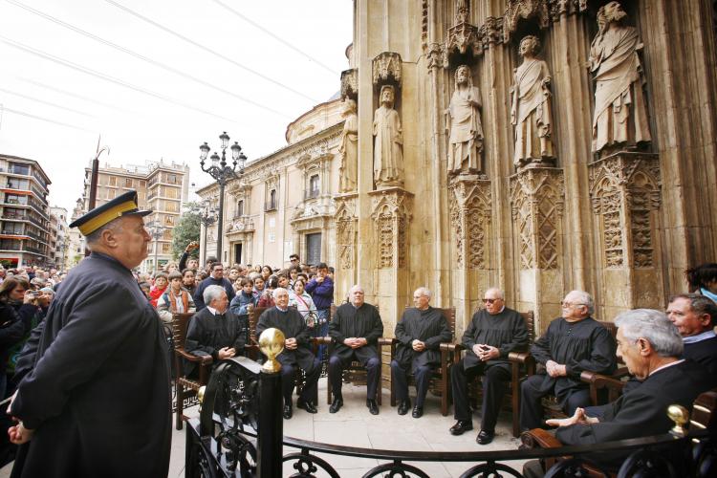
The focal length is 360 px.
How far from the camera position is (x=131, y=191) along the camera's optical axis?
1.72 metres

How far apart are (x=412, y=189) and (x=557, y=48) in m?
2.45

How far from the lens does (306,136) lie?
27875mm

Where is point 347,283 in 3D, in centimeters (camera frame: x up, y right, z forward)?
(-74, -18, 603)

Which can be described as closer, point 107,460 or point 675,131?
point 107,460

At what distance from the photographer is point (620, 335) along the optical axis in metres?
1.98

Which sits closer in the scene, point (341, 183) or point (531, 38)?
point (531, 38)

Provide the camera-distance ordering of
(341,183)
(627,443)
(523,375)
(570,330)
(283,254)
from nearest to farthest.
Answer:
1. (627,443)
2. (570,330)
3. (523,375)
4. (341,183)
5. (283,254)

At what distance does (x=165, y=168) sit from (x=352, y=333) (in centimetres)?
6672

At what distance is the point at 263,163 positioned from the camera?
28.6 meters

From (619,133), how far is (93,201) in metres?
8.44

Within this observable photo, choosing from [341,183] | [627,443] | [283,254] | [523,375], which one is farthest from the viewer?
[283,254]

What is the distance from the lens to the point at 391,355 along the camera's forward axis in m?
4.79

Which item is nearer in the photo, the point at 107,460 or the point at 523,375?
the point at 107,460

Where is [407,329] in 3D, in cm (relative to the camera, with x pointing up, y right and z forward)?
(-116, 63, 470)

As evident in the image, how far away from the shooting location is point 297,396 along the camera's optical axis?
16.2 feet

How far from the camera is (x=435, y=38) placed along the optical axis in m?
5.34

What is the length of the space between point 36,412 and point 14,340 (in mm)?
2839

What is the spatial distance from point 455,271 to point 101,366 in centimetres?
421

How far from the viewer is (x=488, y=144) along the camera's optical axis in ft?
15.9

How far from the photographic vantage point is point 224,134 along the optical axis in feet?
36.8

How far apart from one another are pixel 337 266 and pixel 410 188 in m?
1.85

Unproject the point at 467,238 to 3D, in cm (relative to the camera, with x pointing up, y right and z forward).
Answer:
(1, 140, 470)
